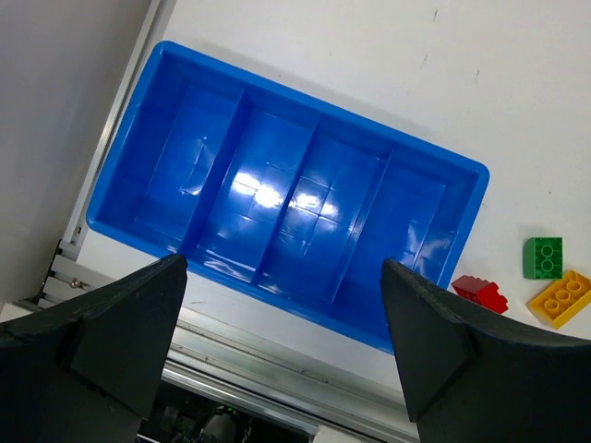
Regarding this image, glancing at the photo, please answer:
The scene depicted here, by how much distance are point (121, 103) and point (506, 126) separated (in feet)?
1.55

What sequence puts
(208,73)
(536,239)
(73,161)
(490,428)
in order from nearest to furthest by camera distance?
(490,428)
(208,73)
(536,239)
(73,161)

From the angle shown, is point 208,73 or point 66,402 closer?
point 66,402

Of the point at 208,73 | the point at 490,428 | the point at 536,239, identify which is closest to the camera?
the point at 490,428

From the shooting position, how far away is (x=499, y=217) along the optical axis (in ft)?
1.38

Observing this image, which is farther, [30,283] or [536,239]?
[30,283]

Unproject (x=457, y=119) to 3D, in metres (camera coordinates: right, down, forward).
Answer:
(0.190, -0.124, 0.423)

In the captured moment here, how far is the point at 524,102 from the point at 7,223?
0.60 m

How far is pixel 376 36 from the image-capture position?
42.8 cm

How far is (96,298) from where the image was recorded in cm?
9.5

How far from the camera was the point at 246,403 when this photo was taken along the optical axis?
1.392ft

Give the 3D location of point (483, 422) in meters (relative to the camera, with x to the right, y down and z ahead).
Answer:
(0.037, 0.039, 0.070)

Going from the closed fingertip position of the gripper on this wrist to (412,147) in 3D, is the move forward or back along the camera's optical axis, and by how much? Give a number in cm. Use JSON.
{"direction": "forward", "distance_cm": 19.1}

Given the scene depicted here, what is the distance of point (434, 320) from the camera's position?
0.09m

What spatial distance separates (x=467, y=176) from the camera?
355 mm

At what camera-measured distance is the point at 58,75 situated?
1.267 feet

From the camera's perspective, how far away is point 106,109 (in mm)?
471

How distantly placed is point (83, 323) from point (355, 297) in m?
0.36

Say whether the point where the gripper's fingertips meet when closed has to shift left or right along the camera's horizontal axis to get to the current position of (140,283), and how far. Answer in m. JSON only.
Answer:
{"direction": "left", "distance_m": 0.041}

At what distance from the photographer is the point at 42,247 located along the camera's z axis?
0.45m

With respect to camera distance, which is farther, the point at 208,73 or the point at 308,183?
the point at 308,183

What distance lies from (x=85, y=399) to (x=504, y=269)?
446 mm

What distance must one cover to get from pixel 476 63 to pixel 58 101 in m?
0.48

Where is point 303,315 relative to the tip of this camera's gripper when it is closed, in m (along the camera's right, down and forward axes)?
(0.013, 0.068, 0.191)

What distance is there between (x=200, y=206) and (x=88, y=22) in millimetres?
243

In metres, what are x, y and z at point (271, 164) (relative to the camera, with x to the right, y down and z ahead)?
(-0.028, -0.070, 0.425)

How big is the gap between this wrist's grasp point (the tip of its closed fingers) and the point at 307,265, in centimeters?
27.4
